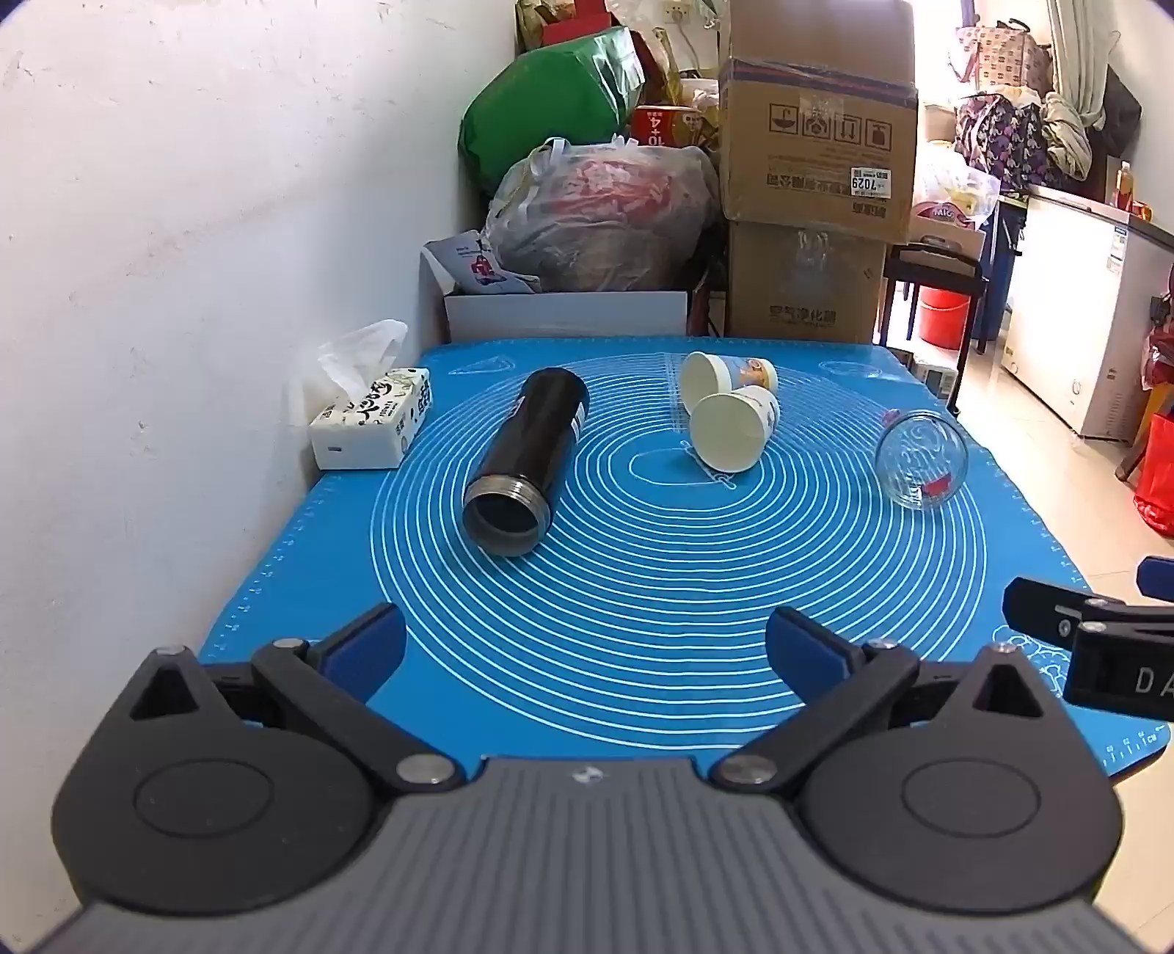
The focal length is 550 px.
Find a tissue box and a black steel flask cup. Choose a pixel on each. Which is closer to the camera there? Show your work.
Tissue box: pixel (368, 435), depth ~ 47.3 cm
Black steel flask cup: pixel (515, 485), depth ~ 36.1 cm
Compare the depths: 36.1 < 47.3
Closer to the camera: black steel flask cup
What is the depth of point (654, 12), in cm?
114.3
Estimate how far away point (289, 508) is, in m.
0.457
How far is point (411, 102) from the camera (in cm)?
62.4
